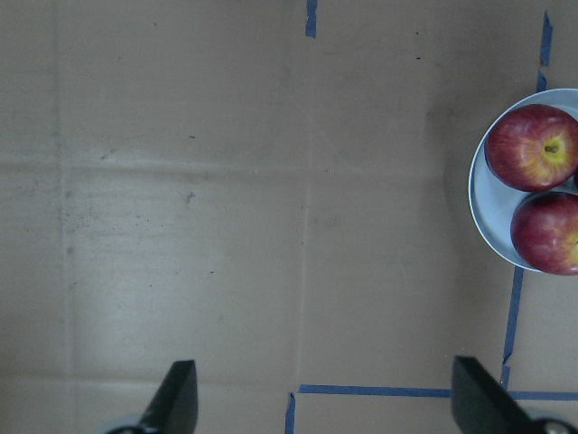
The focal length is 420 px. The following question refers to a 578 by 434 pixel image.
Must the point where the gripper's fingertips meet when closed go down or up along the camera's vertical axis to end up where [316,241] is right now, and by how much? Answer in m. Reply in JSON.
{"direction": "up", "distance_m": 0.033}

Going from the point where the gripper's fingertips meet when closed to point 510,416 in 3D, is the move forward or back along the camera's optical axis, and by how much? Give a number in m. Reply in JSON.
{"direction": "back", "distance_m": 0.051}

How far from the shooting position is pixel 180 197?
431 mm

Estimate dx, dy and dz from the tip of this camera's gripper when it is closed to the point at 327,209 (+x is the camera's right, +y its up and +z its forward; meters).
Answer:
(0.026, 0.067, 0.275)

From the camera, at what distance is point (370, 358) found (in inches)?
18.13

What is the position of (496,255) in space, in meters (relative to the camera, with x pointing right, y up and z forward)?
(0.219, -0.039, 0.445)

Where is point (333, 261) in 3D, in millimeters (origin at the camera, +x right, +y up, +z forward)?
(46, -46, 444)

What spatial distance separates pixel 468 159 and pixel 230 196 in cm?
24.7

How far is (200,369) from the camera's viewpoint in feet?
1.51

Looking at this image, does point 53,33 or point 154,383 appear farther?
point 154,383

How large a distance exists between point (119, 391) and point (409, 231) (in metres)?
0.36

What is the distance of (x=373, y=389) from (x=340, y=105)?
30.9cm

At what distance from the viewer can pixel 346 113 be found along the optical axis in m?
0.42

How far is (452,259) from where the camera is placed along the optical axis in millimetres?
445

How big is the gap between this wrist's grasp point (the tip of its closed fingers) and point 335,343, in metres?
0.31

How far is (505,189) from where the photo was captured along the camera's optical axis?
1.404ft

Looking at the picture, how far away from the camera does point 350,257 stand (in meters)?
0.44

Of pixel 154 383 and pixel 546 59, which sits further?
pixel 154 383

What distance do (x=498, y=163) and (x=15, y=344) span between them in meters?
0.53

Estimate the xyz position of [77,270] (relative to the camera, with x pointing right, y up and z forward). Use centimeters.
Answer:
(-22.4, -5.5, 44.0)

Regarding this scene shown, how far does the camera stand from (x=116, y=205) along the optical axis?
43.1cm

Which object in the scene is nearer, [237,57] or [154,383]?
[237,57]

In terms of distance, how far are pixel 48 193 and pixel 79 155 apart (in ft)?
0.17

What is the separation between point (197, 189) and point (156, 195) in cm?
4.2

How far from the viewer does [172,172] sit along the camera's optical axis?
1.401 ft
